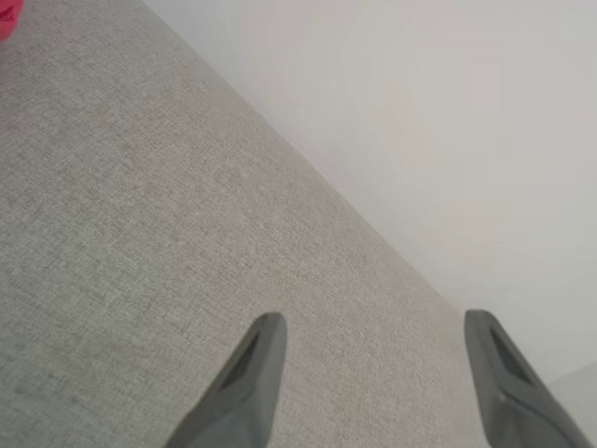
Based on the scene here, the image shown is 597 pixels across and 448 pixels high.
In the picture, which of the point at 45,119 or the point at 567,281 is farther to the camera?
the point at 567,281

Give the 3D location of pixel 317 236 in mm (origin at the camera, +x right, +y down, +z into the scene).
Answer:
(14, 9, 315)

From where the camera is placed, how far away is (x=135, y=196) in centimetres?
23.5

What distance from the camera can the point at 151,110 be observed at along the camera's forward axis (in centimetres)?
28.4

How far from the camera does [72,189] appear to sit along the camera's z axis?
216mm

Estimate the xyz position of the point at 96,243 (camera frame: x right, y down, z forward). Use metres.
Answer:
(-0.084, 0.009, 0.207)

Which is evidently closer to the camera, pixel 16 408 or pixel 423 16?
pixel 16 408

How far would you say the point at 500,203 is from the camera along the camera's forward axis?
577 mm

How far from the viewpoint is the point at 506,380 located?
6.9 cm

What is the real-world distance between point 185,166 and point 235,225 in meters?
0.043

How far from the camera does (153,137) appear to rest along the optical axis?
270 millimetres

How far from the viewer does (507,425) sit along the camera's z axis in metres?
0.065

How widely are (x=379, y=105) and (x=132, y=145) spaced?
1.157ft

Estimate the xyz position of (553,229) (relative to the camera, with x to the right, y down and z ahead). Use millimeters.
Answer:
(354, 7, 582)

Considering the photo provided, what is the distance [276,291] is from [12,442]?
0.434 feet

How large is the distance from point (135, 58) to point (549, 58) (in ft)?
1.361

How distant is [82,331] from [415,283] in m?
0.257

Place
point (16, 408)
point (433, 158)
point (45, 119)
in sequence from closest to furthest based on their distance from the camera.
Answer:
point (16, 408), point (45, 119), point (433, 158)

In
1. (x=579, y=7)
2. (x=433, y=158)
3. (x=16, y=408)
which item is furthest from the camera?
(x=433, y=158)

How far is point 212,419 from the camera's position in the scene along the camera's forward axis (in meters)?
0.073

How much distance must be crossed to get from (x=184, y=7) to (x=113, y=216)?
38.3 centimetres

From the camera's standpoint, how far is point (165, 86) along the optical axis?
30.9 centimetres

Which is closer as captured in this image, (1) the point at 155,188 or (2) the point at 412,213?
(1) the point at 155,188
